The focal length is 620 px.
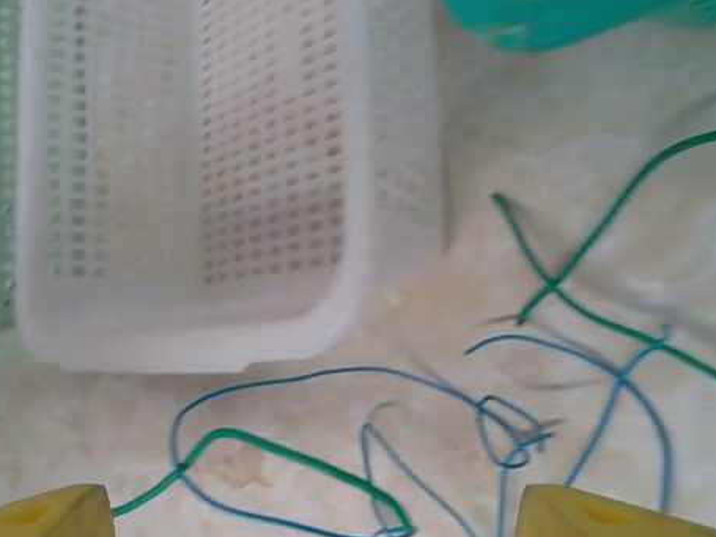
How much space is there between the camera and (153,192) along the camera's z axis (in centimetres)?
39.9

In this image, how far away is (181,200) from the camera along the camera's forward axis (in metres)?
0.411

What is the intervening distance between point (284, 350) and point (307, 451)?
5.88 inches

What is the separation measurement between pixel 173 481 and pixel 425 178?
277 mm

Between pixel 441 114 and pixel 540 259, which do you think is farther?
pixel 441 114

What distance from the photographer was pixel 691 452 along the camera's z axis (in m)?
0.219

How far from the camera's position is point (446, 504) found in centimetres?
27.6

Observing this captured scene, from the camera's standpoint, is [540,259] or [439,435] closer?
[540,259]

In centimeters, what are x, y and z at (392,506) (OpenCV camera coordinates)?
(1.6, 11.3, 29.4)

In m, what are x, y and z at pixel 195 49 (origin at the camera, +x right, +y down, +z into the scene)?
(-0.111, -0.150, 0.419)

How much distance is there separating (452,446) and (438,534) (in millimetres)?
41

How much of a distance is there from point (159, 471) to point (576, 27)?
1.258ft

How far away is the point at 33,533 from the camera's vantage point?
0.233 ft

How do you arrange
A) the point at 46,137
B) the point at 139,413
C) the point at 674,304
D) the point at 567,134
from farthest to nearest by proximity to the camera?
the point at 139,413, the point at 46,137, the point at 567,134, the point at 674,304

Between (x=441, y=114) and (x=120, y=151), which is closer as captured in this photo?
(x=441, y=114)

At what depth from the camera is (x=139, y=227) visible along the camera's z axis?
39.1 cm

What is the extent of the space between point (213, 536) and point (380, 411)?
0.517 ft

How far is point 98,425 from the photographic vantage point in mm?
477

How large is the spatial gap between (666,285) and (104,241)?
1.003 ft

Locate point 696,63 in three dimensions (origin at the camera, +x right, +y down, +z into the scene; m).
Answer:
(0.119, -0.072, 0.228)

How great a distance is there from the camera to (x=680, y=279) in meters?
0.226

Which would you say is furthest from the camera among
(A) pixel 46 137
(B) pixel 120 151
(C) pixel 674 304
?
(B) pixel 120 151

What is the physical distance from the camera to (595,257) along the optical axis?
245 millimetres
